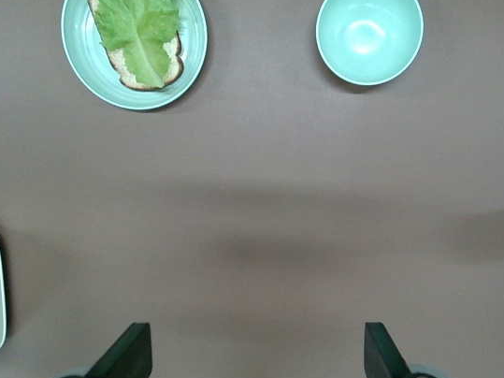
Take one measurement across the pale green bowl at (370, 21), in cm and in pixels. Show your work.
Real size ≈ 13.6 cm
Edges: (316, 29), (423, 29)
Apparent size = 423 - 316 = 107 px
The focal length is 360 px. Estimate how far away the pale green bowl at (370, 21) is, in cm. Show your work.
Distance = focal length * real size / apparent size = 360 * 13.6 / 107 = 45.8 cm
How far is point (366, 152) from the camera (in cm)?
54.2
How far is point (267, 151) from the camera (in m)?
0.544
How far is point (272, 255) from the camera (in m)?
0.576
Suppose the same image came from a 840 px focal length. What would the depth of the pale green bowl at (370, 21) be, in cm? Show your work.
Distance = focal length * real size / apparent size = 840 * 13.6 / 107 = 106.8 cm
